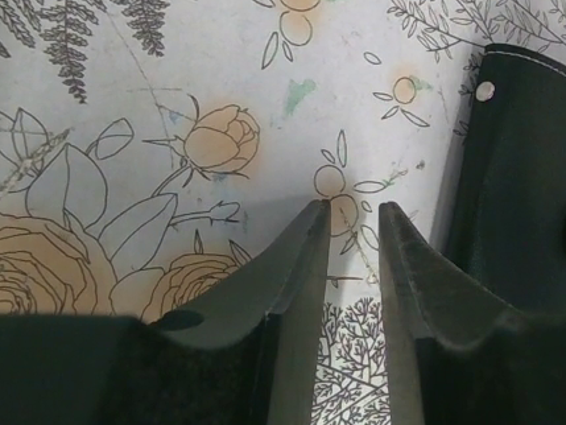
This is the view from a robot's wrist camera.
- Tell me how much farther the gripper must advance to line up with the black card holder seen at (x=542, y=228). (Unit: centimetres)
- 1.3 centimeters
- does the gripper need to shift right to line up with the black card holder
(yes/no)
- yes
